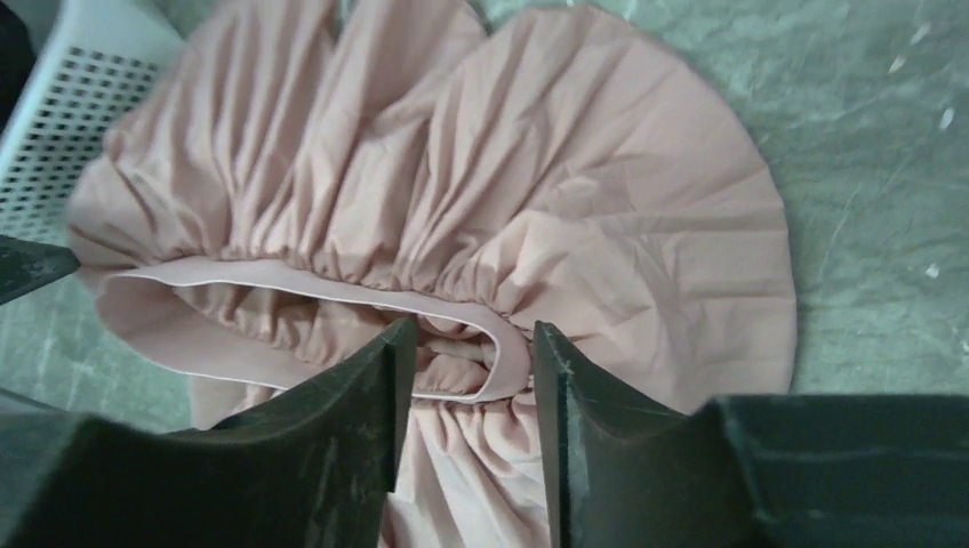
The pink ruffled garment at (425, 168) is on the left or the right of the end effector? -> left
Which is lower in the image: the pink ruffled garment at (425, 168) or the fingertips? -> the fingertips
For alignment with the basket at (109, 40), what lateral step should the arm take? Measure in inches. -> left by 9.9 inches
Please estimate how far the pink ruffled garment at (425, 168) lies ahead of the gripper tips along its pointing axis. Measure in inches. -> around 5.1 inches
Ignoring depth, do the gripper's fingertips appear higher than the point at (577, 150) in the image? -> no
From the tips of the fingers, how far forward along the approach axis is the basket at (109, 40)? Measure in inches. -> around 9.7 inches
